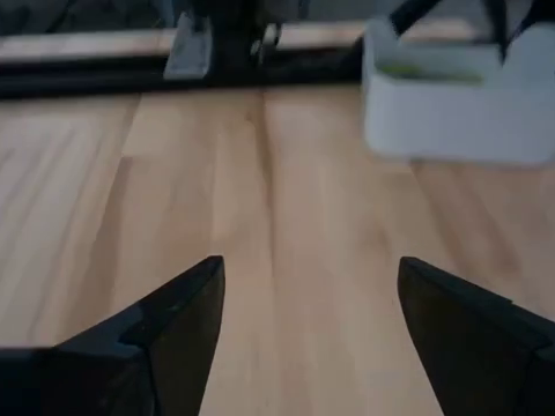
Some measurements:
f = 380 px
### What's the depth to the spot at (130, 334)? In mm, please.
62

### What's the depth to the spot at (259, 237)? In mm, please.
295

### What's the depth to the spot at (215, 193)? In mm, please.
330

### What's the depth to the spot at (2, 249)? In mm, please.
291

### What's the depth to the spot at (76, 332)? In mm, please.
243

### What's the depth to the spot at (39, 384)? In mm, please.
36

